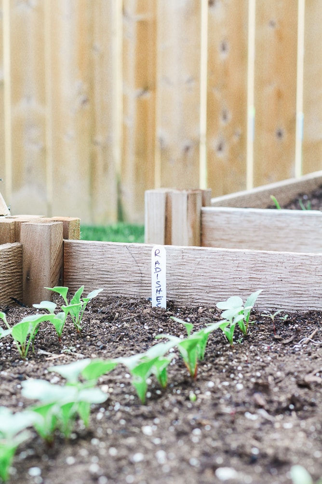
Estimate the distance from the camera to the white plant marker. I need it in cm. Just the number.
Answer: 113.0
The spot at 257,225 vs the seedling at 62,400: is the first one nearer the camera? Yes or no?
Answer: no
How far away from the viewer does the spot at 30,369 sit (cm)? Just the number.
Answer: 93.6
In this picture, how far from the camera is the spot at 233,415 (cm)? Just the number.
Answer: 83.1
